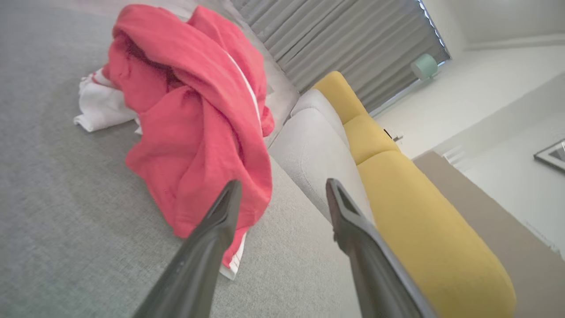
Q1. What distance is the point at (324, 36) from the camera at?
[a] 3105 millimeters [b] 934 millimeters [c] 1703 millimeters [d] 5660 millimeters
A1. a

Q2. How far does the point at (257, 246) lie from the point of view of this shot?
[a] 165 millimeters [b] 235 millimeters
A2. b

Q3. Please estimate how far the point at (115, 133) lies from the point at (324, 36).
[a] 1684 millimeters [b] 7549 millimeters [c] 795 millimeters [d] 3566 millimeters
A3. d

Q4. Give me the depth of the point at (224, 235).
[a] 36 millimeters [b] 77 millimeters [c] 165 millimeters
A4. b

Q5. For this image, is the camera closer to the point at (473, 210) or not, when compared with the point at (115, 133)?
[a] No [b] Yes
A5. a

Q6. Can you tell me whether the point at (193, 104) or the point at (326, 126) is closer to the camera?
[a] the point at (326, 126) [b] the point at (193, 104)
A6. b

